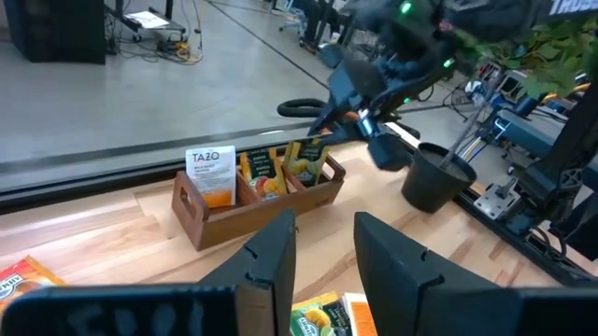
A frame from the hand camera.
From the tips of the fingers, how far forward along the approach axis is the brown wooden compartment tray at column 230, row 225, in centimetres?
22.1 centimetres
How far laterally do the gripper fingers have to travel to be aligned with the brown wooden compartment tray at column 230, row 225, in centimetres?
Left: 9.6 centimetres
